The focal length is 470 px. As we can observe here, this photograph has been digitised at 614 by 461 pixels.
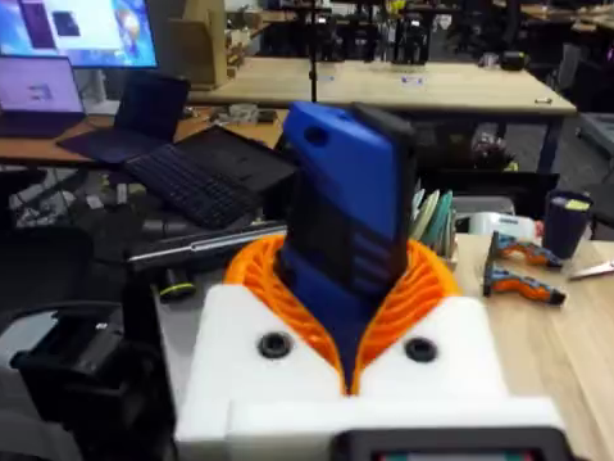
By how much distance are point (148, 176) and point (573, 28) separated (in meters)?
4.37

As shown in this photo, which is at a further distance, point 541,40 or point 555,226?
point 541,40

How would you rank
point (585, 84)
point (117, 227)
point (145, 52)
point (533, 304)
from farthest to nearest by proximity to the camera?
point (585, 84)
point (117, 227)
point (145, 52)
point (533, 304)

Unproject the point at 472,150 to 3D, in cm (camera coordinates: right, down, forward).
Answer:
(88.8, -42.8, 245.9)

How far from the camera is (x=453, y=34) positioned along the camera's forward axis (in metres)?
4.78

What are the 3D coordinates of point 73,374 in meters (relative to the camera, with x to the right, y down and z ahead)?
(-0.150, 0.093, 0.315)

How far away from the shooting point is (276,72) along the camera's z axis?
276.5 cm

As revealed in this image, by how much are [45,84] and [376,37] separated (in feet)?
9.46

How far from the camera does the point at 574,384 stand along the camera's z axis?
0.58 metres

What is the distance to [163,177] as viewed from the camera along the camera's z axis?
120.5 centimetres

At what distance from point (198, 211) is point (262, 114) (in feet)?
3.04

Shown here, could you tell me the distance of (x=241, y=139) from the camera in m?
1.35

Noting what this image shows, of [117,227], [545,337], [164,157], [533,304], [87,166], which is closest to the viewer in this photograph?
[545,337]

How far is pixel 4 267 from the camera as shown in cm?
159.5

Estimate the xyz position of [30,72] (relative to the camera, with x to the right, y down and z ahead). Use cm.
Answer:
(-115.3, -66.1, 203.4)

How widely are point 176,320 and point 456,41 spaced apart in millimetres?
5191

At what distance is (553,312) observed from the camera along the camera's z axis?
708mm

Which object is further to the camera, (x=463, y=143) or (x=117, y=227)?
(x=117, y=227)

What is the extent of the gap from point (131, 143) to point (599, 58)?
4298 millimetres

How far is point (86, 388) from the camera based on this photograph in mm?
316

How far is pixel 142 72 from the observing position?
1.85m

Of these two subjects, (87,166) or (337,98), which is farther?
(337,98)

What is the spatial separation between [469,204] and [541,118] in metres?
1.01
